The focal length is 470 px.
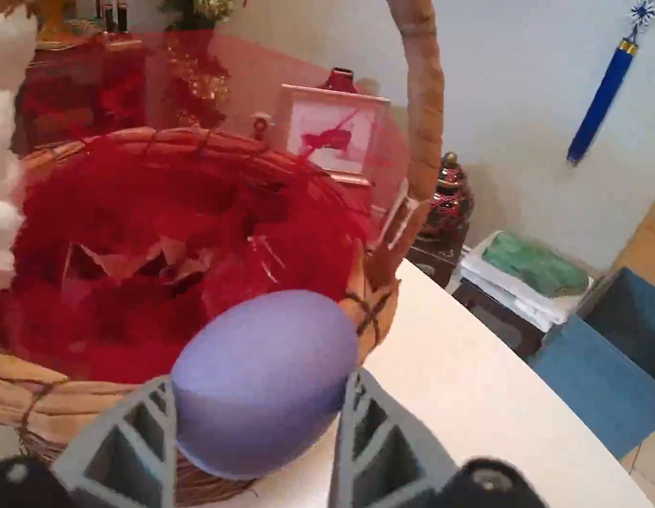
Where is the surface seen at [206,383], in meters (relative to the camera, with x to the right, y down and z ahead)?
(-0.028, 0.031, 0.109)

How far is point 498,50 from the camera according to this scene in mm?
1288

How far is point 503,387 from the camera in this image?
0.356 meters

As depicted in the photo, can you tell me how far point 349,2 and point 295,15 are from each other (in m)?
0.165

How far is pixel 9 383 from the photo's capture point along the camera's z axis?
14.7cm

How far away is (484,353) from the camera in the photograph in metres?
0.380

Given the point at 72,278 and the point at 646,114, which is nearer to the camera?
the point at 72,278

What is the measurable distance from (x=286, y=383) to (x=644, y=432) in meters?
1.315

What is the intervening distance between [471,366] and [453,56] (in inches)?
47.69

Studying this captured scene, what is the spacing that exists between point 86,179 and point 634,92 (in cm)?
131.3

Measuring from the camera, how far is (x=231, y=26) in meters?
1.424

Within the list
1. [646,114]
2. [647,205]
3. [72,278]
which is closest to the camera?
[72,278]

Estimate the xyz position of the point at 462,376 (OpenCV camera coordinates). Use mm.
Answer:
(102, 91, 357)

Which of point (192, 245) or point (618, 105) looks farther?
point (618, 105)

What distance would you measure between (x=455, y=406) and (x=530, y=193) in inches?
47.85

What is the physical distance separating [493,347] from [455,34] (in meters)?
1.183

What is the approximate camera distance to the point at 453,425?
0.322 metres

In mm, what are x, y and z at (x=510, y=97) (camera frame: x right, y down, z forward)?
(516, -434, 1330)

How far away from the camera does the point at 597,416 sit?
1.172 metres

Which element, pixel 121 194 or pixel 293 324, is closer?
pixel 293 324

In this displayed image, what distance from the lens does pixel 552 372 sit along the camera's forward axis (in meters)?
1.223

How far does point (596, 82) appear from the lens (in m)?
1.187

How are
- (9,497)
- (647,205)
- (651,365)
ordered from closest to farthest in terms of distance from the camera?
1. (9,497)
2. (647,205)
3. (651,365)
